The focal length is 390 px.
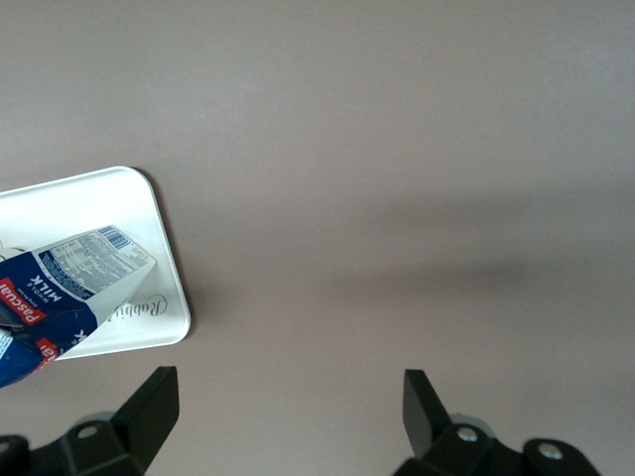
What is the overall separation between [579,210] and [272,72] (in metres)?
0.35

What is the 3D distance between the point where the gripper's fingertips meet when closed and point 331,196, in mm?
277

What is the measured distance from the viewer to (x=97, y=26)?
1.318 feet

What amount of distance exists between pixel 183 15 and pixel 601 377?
0.60 m

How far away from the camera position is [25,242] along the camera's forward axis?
47.3 centimetres

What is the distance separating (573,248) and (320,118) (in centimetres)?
30.0

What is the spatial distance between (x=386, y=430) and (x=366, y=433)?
0.084ft

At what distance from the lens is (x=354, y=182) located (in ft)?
1.35

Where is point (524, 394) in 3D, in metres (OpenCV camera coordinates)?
(0.241, 0.182, 0.448)

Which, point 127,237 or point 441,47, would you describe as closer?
point 441,47

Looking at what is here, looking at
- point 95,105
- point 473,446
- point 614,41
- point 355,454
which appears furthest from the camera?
point 355,454

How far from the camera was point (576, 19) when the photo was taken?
35.3 cm

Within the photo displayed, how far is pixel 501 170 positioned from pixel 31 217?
1.788ft

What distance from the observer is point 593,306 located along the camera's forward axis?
415 millimetres

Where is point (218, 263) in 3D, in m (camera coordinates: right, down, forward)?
(-0.119, 0.028, 0.452)

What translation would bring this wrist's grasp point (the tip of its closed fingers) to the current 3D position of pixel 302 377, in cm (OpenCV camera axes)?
(-1.1, 11.1, 31.2)

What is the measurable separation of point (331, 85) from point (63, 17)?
0.29 m

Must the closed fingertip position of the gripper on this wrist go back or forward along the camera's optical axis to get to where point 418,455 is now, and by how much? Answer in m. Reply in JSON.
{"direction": "back", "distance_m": 0.037}

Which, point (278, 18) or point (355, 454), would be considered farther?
point (355, 454)

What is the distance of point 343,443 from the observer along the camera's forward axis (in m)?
0.49

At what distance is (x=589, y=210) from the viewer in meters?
0.39

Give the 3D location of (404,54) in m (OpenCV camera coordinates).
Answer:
(0.083, -0.183, 0.376)

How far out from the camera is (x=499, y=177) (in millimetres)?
394

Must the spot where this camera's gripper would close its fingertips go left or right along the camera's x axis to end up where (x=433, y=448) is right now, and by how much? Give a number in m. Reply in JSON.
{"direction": "right", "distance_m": 0.041}

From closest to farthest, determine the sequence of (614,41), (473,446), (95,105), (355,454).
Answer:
(473,446)
(614,41)
(95,105)
(355,454)

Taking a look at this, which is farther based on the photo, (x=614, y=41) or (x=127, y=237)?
(x=127, y=237)

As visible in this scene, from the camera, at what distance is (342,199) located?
1.370 ft
